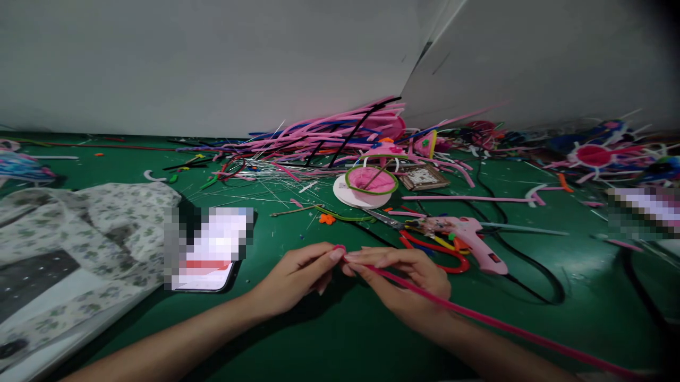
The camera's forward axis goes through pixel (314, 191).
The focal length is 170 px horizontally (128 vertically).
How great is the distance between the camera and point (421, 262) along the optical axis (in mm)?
148

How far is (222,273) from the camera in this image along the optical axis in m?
0.23

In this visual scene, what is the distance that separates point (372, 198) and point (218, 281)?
307mm

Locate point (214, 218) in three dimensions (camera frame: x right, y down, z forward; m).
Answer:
(-0.190, 0.068, 0.315)

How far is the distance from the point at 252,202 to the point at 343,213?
0.18 m

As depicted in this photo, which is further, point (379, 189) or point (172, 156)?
point (172, 156)

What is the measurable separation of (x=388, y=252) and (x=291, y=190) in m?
0.24

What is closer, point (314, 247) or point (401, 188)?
point (314, 247)

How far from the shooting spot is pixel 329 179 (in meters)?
0.38

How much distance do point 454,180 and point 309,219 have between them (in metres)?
0.38

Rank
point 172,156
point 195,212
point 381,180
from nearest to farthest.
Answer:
point 195,212 → point 381,180 → point 172,156

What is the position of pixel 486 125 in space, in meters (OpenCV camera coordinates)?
(0.558, -0.289, 0.535)

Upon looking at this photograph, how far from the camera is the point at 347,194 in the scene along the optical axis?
338 mm

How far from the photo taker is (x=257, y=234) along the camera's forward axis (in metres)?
0.28

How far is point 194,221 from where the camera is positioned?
0.29 metres

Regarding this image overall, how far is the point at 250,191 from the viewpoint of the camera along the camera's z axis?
0.35 m

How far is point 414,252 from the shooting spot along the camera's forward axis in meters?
0.15

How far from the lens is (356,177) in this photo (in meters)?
0.34

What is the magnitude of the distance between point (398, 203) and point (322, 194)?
0.16m

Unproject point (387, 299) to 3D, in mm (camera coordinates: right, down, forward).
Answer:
(70, 138, 160)

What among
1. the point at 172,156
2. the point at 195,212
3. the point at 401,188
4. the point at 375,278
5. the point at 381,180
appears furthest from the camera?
the point at 172,156

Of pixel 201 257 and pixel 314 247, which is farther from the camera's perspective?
pixel 201 257

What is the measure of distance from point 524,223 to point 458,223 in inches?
7.61
